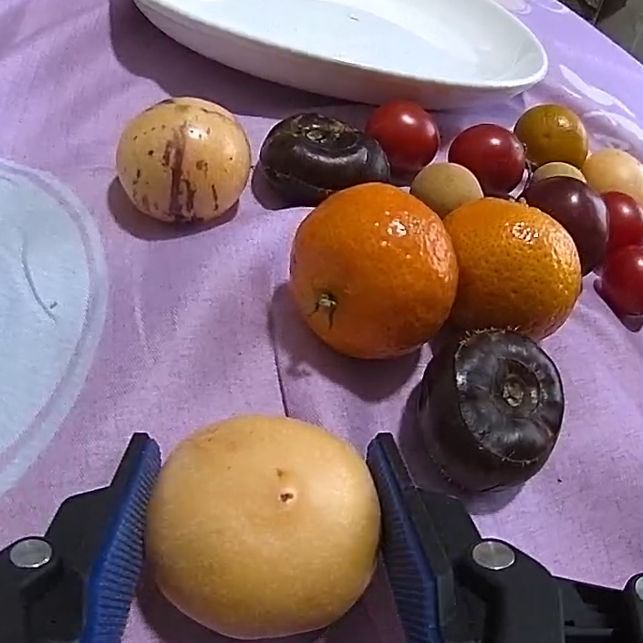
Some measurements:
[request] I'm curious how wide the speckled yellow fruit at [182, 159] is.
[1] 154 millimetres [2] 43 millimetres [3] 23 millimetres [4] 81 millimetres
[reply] [2]
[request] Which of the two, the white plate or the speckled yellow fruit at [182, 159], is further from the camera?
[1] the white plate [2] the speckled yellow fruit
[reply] [1]
